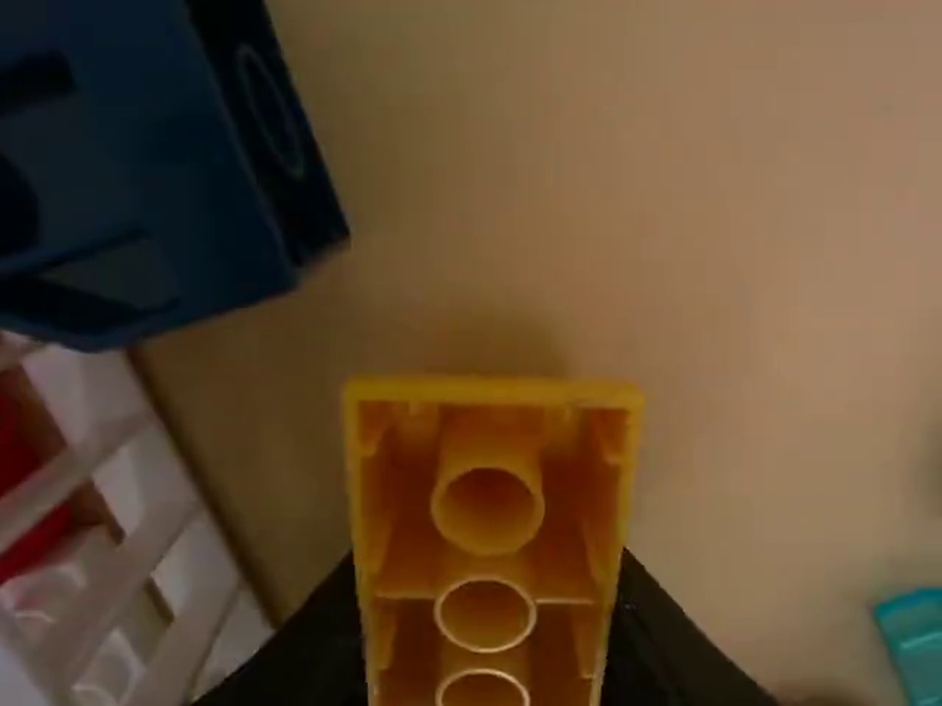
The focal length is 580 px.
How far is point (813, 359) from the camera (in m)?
0.081
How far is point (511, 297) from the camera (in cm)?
8.1
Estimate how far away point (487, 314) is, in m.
0.082
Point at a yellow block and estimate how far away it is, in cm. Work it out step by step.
Pixel: (486, 561)
Opposite edges: (353, 541), (623, 541)
Apparent size = 623 - 353 = 270 px
Actual size ≈ 3.1 cm
Distance = focal length × actual size / apparent size = 580 × 3.1 / 270 = 6.7 cm
